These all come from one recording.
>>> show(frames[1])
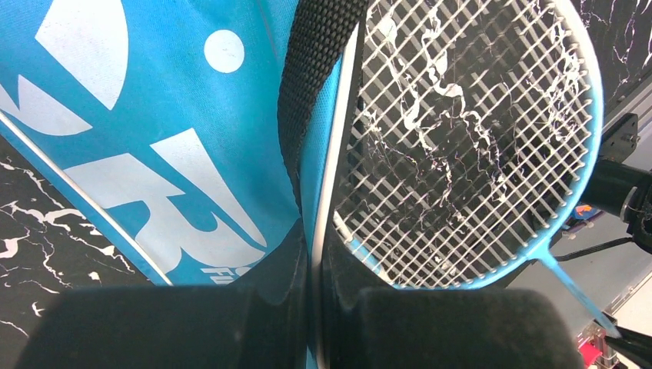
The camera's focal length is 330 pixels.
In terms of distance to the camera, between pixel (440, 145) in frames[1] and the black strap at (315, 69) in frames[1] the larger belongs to pixel (440, 145) in frames[1].
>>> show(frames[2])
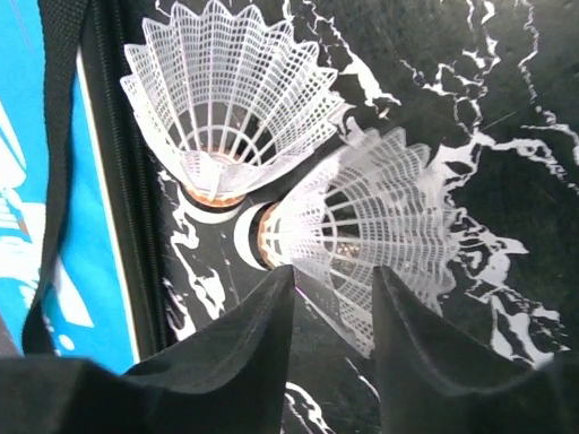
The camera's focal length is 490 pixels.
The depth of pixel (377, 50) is 15 cm.
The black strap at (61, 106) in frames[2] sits 22 cm from the camera.
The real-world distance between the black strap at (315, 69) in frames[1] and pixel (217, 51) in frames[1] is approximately 13 cm.
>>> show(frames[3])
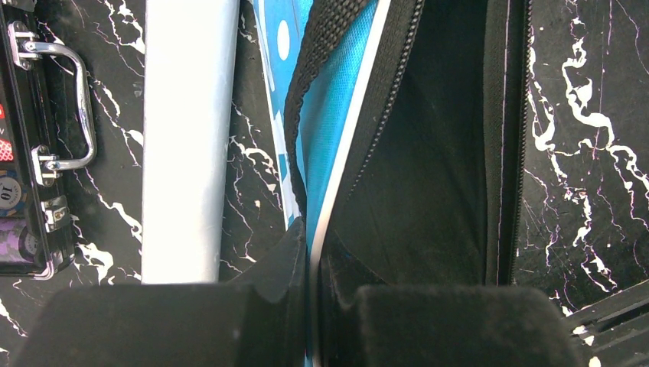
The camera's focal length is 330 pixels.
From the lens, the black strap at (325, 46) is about 9 cm away.
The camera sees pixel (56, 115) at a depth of 30 cm.
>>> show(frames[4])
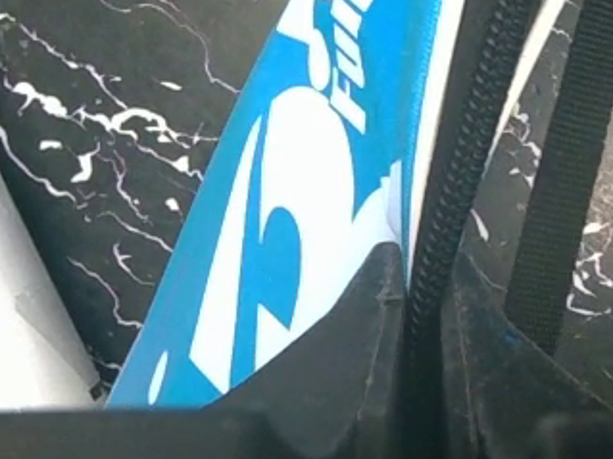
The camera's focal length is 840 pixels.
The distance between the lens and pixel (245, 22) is 41 cm.
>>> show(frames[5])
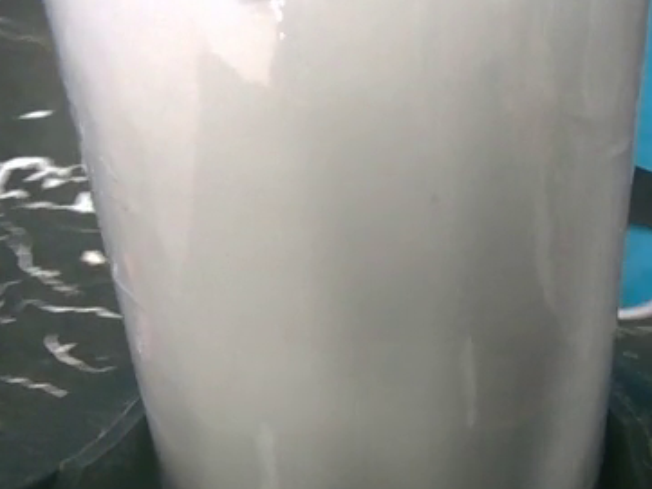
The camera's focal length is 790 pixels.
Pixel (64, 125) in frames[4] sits 44 cm from the camera.
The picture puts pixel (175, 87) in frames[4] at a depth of 42 cm.
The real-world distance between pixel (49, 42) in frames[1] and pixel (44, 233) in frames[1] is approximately 11 cm.
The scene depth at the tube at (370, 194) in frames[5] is 7 cm.
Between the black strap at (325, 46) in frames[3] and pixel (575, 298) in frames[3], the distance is 38 cm.
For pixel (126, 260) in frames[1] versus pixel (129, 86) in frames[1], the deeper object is pixel (126, 260) in frames[1].
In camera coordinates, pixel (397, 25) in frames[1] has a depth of 25 cm.
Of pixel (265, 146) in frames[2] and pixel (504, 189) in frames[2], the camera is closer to pixel (504, 189) in frames[2].
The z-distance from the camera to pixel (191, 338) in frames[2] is 9 cm.
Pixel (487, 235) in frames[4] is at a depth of 41 cm.
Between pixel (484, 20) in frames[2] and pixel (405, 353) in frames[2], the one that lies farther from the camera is pixel (484, 20) in frames[2].
